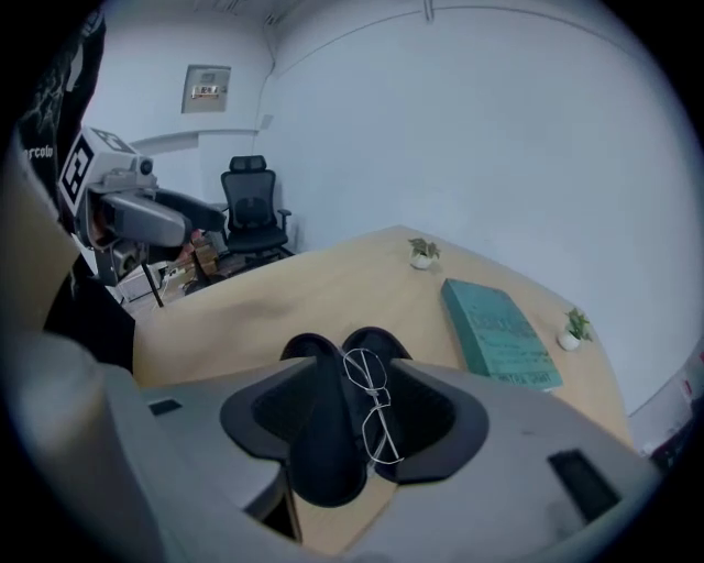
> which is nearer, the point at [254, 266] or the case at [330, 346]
I'd say the case at [330, 346].
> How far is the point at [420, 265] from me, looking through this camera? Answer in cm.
Its depth is about 41.8 cm.
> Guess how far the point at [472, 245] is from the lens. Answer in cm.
That's 69.2 cm.
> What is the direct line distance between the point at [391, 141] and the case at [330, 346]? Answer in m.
Roughly 1.040 m.
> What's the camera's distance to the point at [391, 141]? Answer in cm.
It's about 75.1 cm away.
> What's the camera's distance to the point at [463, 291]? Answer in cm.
Roughly 29.9 cm from the viewpoint.
